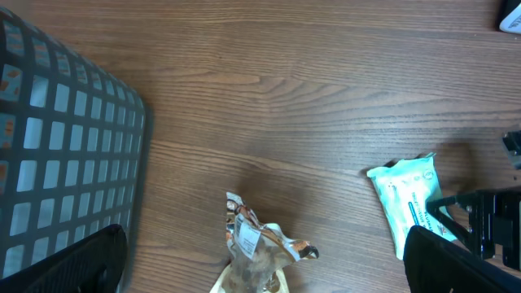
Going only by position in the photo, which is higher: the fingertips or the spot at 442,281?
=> In the photo, the fingertips appear higher than the spot at 442,281.
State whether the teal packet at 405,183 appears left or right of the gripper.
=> My answer: right.
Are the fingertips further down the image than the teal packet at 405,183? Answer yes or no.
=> Yes.
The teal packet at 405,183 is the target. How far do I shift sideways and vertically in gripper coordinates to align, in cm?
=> Shift 17.9 centimeters to the right and 11.2 centimeters down.
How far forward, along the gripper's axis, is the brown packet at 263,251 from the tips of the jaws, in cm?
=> About 14.7 centimeters along the axis.
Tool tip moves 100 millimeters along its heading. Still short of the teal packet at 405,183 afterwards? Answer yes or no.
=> yes
